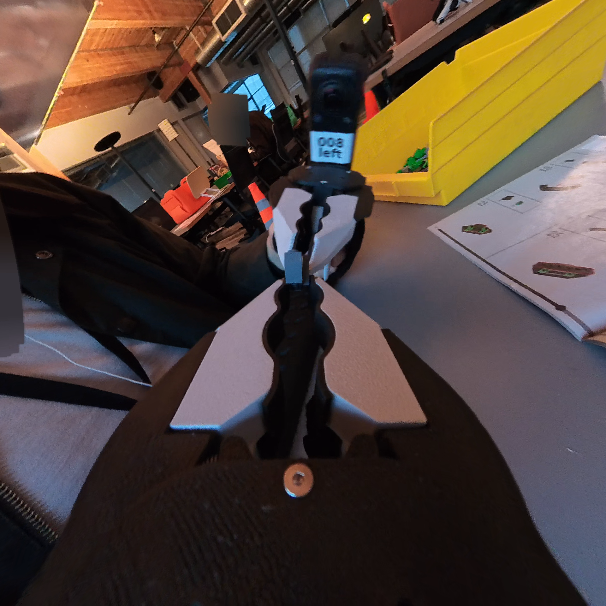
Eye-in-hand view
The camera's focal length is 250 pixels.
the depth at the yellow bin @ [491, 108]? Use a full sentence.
Looking through the camera, the yellow bin @ [491, 108] is about 0.278 meters away.
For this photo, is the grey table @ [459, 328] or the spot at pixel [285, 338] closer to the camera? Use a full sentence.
In the comparison between the grey table @ [459, 328] and the spot at pixel [285, 338], the closer to the camera is the grey table @ [459, 328].
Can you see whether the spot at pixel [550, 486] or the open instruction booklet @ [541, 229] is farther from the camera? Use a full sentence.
Between the open instruction booklet @ [541, 229] and the spot at pixel [550, 486], the one that lies farther from the camera is the open instruction booklet @ [541, 229].
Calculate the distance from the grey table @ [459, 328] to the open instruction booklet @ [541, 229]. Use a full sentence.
As the crow flies, the grey table @ [459, 328] to the open instruction booklet @ [541, 229] is 0.119 meters.
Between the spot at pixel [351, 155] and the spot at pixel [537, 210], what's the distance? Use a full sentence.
Measured point to point, the spot at pixel [351, 155] and the spot at pixel [537, 210] are 0.180 meters apart.
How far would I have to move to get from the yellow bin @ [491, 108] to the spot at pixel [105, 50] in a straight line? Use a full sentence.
A straight line from the yellow bin @ [491, 108] to the spot at pixel [105, 50] would be 6.572 meters long.
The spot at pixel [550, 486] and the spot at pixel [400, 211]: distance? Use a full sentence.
distance from the spot at pixel [550, 486] to the spot at pixel [400, 211] is roughly 0.337 meters
